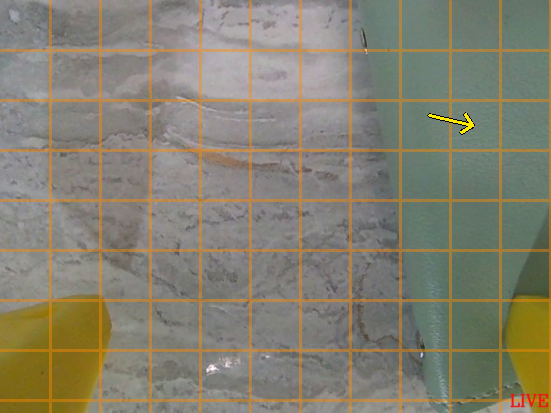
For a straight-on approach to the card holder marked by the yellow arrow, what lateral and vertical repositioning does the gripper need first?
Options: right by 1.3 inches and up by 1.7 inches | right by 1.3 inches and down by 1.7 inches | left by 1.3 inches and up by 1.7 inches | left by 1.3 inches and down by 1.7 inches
right by 1.3 inches and up by 1.7 inches
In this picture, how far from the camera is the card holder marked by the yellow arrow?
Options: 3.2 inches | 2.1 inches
3.2 inches
